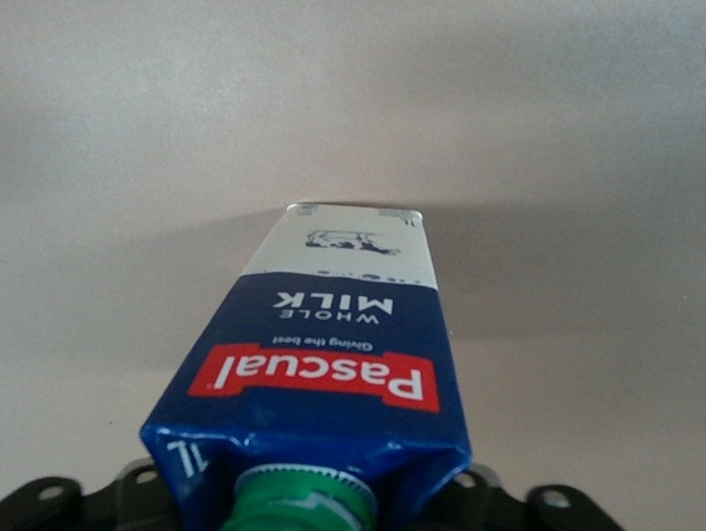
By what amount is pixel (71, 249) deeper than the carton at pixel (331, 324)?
6.0 inches.
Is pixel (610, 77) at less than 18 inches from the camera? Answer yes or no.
Yes.
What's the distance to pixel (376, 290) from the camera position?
6.2 inches.
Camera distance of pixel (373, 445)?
3.7 inches.
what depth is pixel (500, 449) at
12.8 inches.
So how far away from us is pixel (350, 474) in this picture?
3.8 inches.
